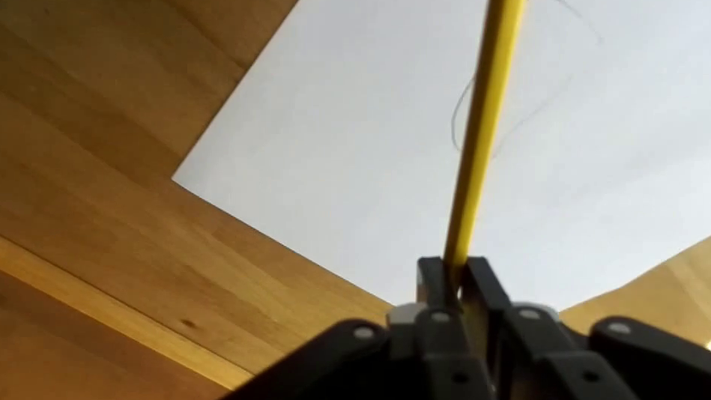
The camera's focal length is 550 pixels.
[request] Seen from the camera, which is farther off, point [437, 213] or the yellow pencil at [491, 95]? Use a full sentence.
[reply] Between the yellow pencil at [491, 95] and point [437, 213], the one that lies farther from the camera is point [437, 213].
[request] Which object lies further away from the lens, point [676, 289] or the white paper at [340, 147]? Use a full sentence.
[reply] Between the white paper at [340, 147] and point [676, 289], the one that lies farther from the camera is point [676, 289].
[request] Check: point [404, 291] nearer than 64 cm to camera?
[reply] Yep.
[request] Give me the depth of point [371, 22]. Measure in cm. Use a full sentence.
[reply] The range from the camera to point [371, 22] is 20.8 cm.
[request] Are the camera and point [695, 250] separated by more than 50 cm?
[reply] Nope.
